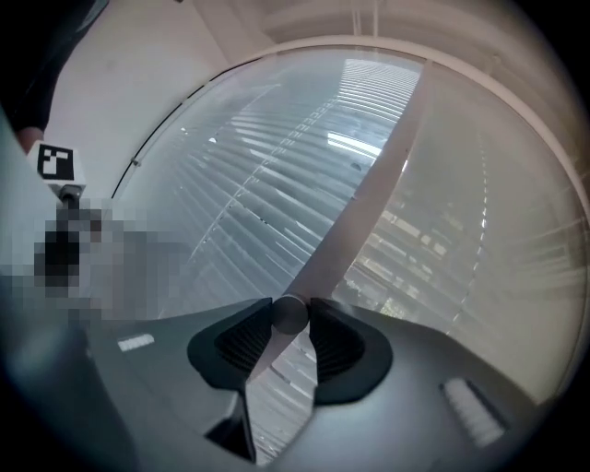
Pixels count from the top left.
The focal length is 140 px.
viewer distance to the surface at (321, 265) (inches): 4
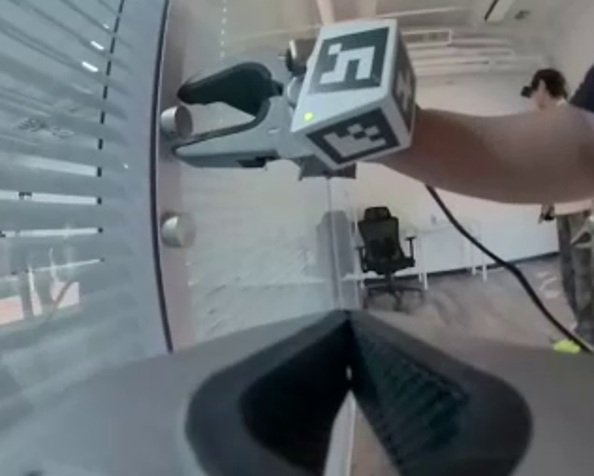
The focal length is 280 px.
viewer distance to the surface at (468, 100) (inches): 111
